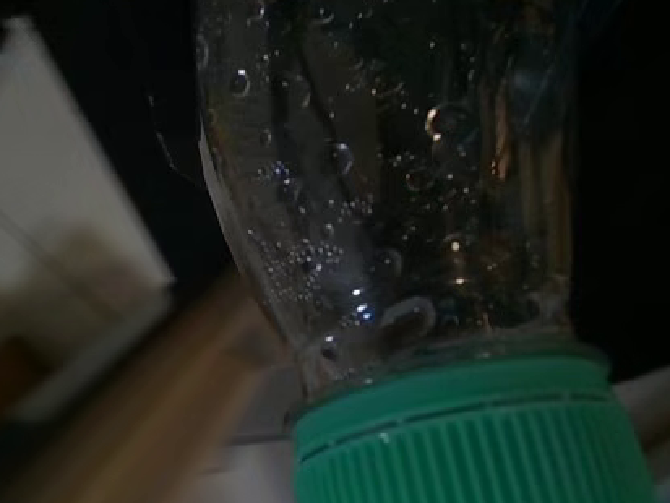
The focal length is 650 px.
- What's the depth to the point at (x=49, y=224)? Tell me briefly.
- Estimated at 82.8 cm.
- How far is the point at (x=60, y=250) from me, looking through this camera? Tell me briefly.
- Maybe 83.4 cm.
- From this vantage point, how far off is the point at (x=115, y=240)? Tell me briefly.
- Roughly 82.1 cm.
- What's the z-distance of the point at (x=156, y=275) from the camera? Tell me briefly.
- The point at (x=156, y=275) sits about 82.5 cm away.
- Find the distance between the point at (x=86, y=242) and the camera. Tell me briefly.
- About 82.7 cm.
